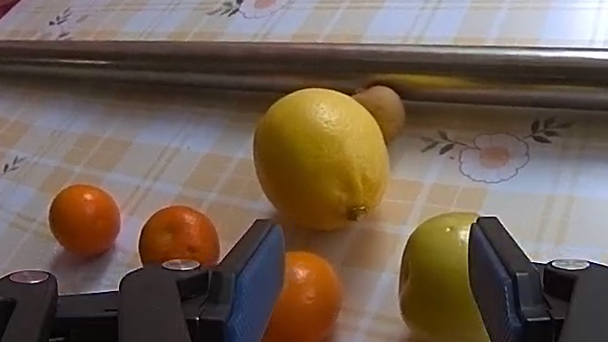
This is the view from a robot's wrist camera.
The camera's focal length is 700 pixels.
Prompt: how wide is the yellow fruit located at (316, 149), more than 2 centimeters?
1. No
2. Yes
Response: 2

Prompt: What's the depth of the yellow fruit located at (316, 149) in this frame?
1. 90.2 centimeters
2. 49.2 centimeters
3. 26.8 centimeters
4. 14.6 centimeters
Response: 3

